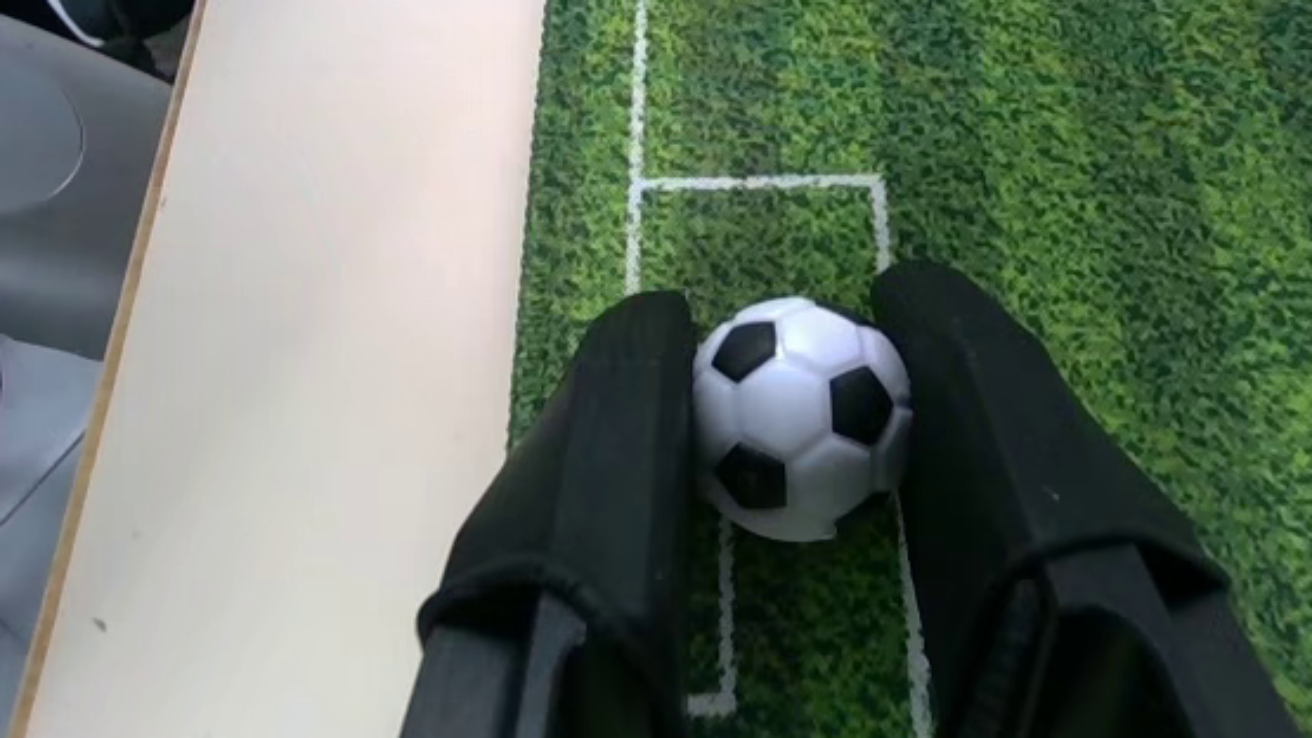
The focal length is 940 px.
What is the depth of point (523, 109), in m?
0.12
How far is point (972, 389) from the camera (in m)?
0.07
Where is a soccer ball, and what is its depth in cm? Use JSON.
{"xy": [802, 415], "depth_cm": 7.9}
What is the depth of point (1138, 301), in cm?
10.4
